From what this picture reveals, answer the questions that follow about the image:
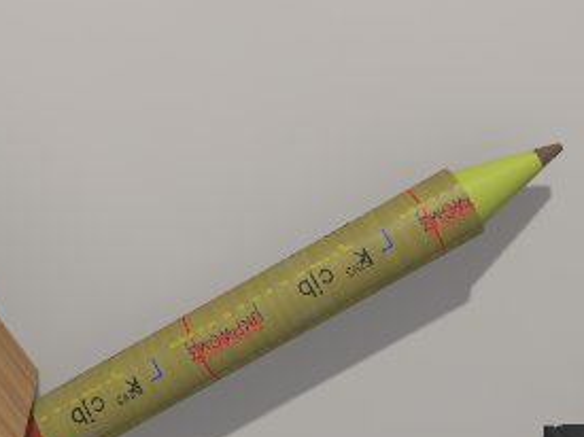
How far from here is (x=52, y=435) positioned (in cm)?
24.1

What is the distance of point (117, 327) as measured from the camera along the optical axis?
25.4 cm

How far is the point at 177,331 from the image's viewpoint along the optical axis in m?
0.244

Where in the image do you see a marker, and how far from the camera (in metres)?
[268,310], 0.241 metres

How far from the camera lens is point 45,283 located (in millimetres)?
249

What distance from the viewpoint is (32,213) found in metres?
0.245

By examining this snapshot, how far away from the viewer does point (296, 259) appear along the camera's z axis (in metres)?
0.245

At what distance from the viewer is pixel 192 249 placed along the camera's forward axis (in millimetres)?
252

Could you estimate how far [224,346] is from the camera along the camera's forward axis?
24.1 cm
